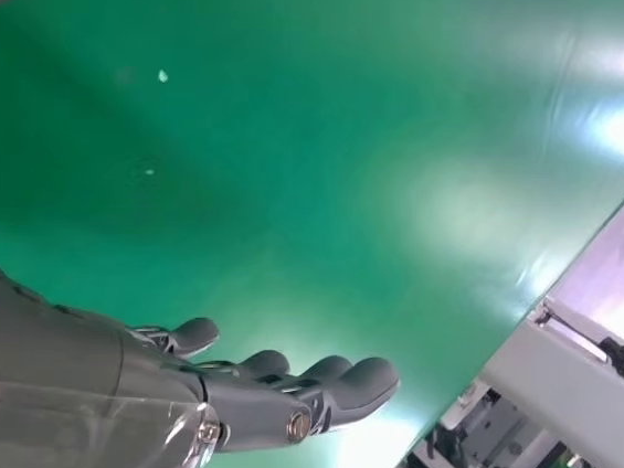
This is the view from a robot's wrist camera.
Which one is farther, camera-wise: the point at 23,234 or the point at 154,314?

the point at 154,314

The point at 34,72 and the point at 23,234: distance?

0.065 m

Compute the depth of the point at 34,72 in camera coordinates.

0.160 m

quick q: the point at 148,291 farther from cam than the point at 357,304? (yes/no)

no

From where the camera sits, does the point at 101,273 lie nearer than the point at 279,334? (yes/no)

yes

